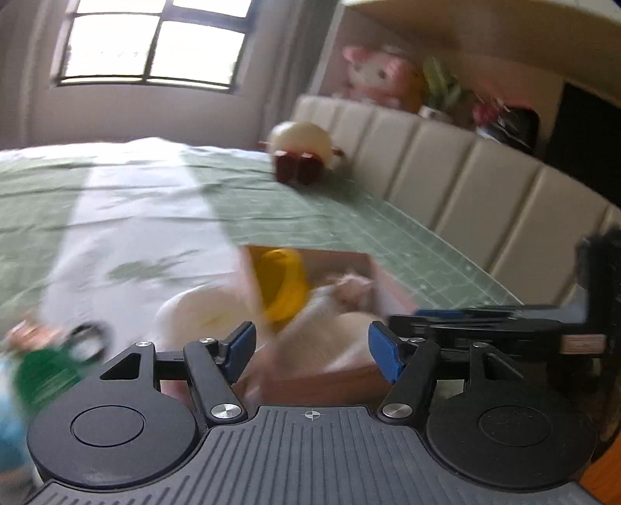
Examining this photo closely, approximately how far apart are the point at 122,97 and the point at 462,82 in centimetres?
196.3

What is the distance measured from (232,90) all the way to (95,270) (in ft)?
6.461

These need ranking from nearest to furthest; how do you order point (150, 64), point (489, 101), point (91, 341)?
point (91, 341), point (489, 101), point (150, 64)

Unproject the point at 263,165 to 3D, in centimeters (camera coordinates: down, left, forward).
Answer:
(-33.4, 17.9, 102.9)

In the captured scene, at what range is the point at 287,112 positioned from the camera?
6.270ft

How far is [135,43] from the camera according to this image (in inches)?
50.25

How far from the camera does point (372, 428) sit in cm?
5.3

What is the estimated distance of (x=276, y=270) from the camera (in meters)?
0.325

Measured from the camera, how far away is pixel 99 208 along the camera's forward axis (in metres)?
0.449

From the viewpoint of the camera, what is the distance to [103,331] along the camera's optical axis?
0.240m

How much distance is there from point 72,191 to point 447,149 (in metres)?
0.918

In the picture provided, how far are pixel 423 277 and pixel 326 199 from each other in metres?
0.387

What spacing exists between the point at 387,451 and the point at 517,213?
65.8 centimetres

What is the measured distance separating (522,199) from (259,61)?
197.1 cm

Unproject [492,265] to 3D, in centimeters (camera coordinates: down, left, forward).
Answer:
(2.1, -41.1, 56.8)

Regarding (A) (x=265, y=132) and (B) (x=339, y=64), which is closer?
(B) (x=339, y=64)

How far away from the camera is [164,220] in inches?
18.70

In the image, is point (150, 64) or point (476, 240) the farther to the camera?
point (150, 64)

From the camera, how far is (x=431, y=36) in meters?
1.076

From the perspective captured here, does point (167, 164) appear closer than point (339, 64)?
Yes

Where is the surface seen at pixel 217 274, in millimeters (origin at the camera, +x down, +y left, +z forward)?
(25, 131, 392)

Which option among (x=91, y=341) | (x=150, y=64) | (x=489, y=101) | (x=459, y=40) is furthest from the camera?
(x=150, y=64)

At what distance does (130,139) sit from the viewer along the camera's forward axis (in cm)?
156.9
